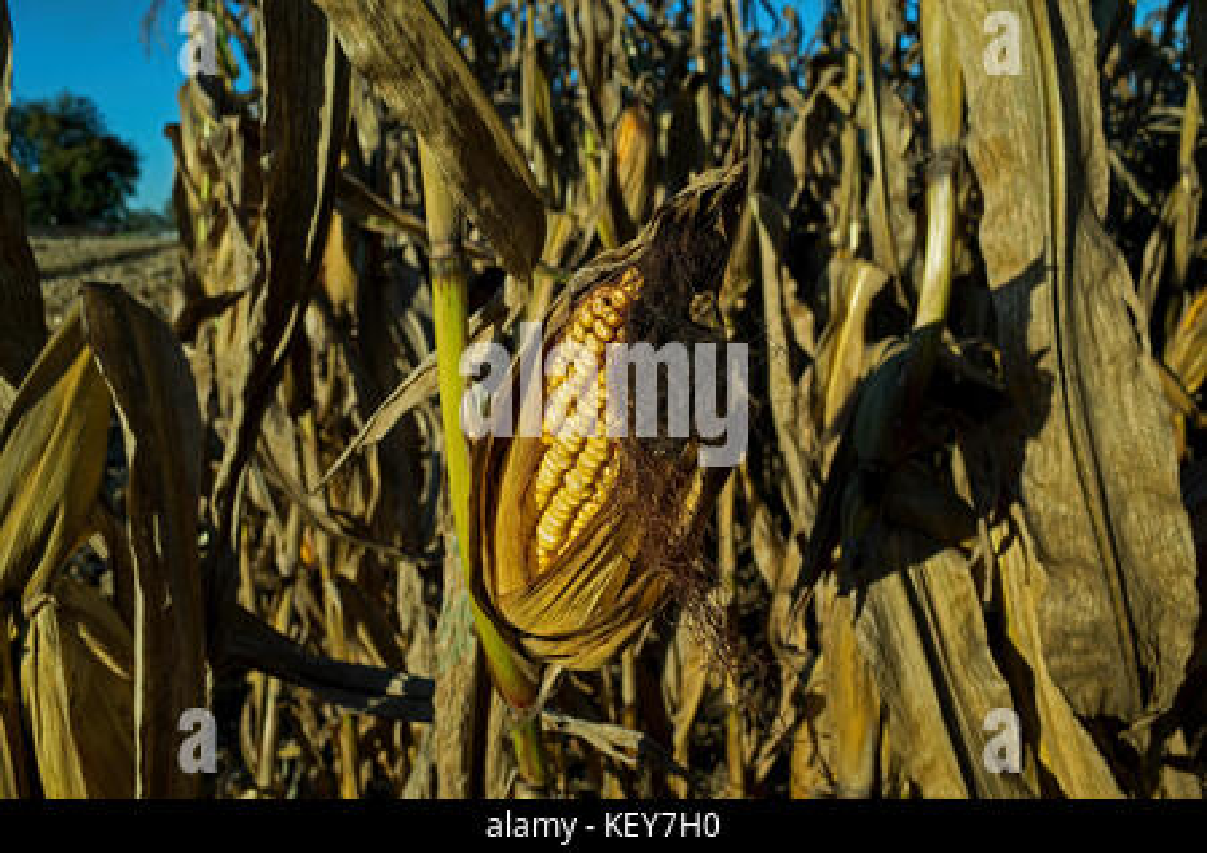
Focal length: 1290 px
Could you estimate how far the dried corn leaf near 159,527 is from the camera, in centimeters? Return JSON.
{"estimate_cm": 65.0}
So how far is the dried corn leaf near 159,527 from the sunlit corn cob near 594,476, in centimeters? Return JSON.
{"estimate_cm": 22.7}
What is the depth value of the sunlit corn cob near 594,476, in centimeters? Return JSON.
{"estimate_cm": 59.8}
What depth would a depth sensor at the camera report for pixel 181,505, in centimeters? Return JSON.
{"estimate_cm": 66.0}
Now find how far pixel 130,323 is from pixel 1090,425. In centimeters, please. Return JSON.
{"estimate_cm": 52.0}
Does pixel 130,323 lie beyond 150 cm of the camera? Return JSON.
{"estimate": false}
